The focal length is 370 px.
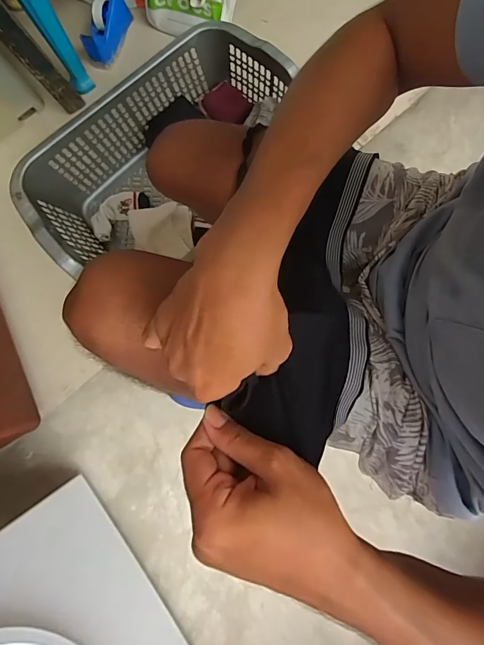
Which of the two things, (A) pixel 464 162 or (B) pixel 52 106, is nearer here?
(A) pixel 464 162

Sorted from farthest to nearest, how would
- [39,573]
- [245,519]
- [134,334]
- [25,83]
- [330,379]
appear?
[25,83]
[39,573]
[134,334]
[330,379]
[245,519]

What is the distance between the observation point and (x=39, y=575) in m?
0.686

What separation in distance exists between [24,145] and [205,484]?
107.4 cm

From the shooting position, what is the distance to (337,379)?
341mm

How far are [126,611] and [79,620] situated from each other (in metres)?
0.122

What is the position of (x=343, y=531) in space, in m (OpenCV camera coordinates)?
(0.067, 0.120, 0.272)

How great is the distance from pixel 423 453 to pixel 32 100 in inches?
45.08

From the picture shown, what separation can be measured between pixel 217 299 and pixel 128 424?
766 millimetres

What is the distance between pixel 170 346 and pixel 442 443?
0.293m

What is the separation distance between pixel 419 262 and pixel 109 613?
735mm

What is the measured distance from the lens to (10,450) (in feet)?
3.121

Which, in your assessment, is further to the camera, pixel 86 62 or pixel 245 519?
pixel 86 62

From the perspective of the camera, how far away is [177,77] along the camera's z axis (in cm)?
79.7

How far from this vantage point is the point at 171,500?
3.040 feet

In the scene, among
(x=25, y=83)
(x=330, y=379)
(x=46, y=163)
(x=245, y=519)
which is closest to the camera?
(x=245, y=519)

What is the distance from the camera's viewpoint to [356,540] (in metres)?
0.275

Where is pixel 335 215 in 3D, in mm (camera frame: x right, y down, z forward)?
(115, -137, 428)

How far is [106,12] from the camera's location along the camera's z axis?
854 millimetres

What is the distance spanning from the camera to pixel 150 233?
858 mm

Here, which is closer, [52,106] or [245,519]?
[245,519]

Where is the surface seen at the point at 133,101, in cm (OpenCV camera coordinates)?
(-25.0, -52.1, 78.6)

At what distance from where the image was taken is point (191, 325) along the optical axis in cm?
25.9
